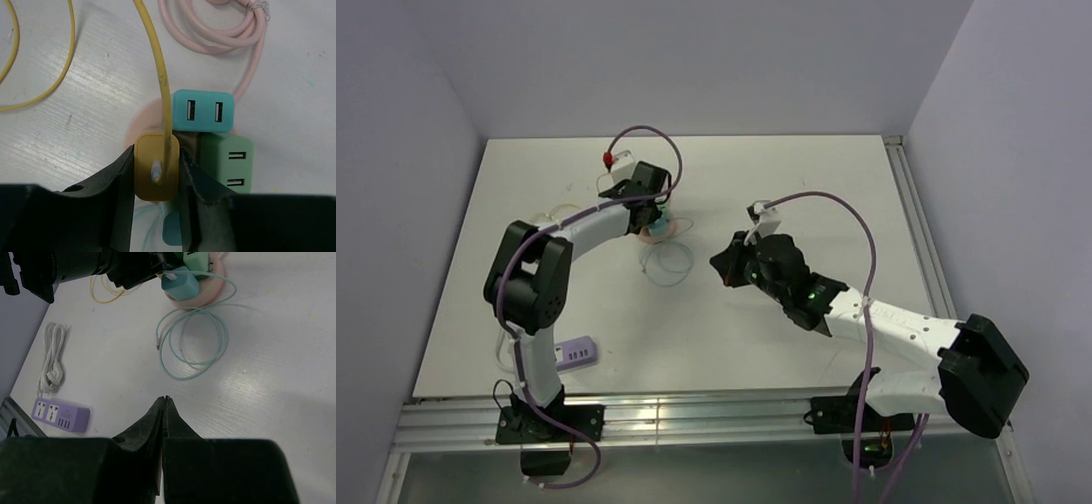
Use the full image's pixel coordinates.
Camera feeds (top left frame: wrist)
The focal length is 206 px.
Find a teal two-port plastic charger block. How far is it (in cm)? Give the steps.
Pixel: (204, 111)
Edge pixels: (201, 131), (203, 91)
Span in pixels = sqrt((203 - 201)**2 + (131 - 91)**2) = 40 px
Physical span ~ 2.6 cm
Distance = focal length * physical span / span in pixels = 206 * 2.6 / 40 = 13.4 cm
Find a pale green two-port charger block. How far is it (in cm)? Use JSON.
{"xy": [227, 162], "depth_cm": 13.4}
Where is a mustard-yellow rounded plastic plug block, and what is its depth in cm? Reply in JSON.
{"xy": [147, 184], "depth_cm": 12.5}
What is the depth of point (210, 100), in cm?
13.1
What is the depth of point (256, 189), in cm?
21.5
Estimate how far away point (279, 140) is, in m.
0.213
